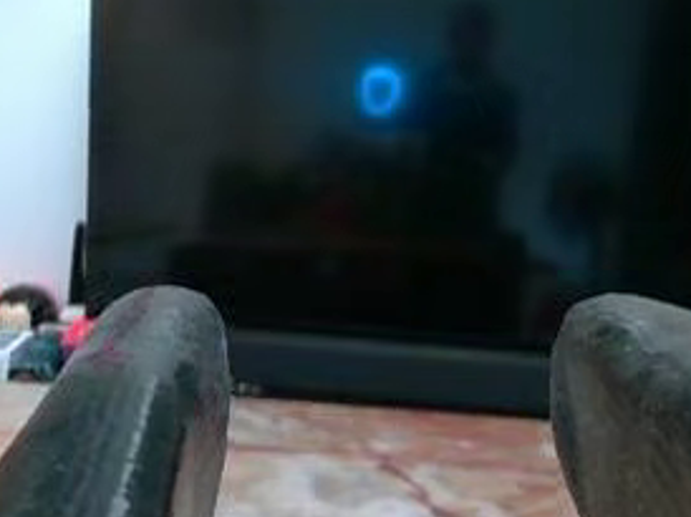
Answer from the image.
The depth of point 266,513 is 59 centimeters.
The depth of point 255,460 is 69 centimeters.
The depth of point 195,374 is 8 centimeters.
The depth of point 203,361 is 8 centimeters.
The depth of point 664,389 is 8 centimeters.
